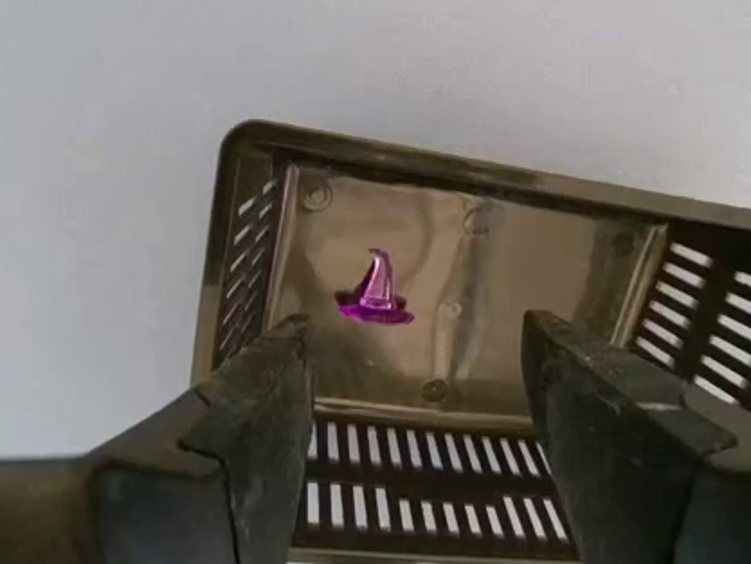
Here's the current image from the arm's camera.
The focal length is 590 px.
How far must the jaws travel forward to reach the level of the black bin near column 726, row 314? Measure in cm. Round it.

Still 6 cm.

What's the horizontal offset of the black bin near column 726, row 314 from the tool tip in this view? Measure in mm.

94 mm to the right, more or less.

